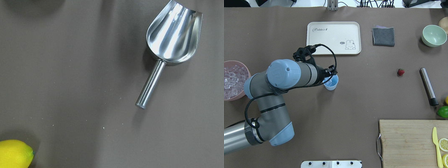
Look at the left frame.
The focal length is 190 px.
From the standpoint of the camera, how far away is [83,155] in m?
0.373

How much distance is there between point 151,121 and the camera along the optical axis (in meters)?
0.376

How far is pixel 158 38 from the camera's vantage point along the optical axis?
36.6 centimetres

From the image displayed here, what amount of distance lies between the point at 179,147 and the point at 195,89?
11.8 centimetres

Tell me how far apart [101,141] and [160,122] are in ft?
0.388

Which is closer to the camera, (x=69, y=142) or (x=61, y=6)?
(x=69, y=142)

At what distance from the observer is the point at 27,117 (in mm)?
385

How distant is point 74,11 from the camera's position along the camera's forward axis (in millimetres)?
410

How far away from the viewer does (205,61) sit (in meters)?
0.387

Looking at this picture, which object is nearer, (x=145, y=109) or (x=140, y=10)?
(x=145, y=109)

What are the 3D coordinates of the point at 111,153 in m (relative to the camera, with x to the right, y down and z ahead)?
(-0.001, 0.132, 0.371)

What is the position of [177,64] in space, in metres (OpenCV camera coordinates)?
(0.119, -0.036, 0.350)

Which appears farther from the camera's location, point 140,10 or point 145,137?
point 140,10

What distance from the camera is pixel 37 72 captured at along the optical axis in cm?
39.6

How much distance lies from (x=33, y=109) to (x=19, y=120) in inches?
1.31

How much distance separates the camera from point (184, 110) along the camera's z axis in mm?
377

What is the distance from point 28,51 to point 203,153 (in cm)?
39.9

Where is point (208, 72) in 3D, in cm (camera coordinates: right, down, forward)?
(19.5, -2.3, 38.4)

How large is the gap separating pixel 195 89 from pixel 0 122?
38.7cm

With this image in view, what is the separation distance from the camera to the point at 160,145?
1.214 ft
